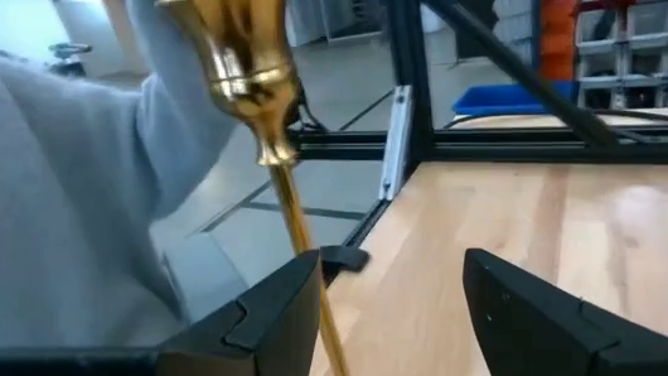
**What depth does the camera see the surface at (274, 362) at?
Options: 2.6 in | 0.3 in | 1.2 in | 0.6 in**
2.6 in

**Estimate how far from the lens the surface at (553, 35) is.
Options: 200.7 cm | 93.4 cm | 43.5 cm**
200.7 cm

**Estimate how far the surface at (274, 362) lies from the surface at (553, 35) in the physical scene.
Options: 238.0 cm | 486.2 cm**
238.0 cm

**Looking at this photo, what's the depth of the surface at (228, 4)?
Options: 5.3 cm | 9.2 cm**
9.2 cm

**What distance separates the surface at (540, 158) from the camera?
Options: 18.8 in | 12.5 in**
18.8 in

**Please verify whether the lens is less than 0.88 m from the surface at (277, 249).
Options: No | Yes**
No

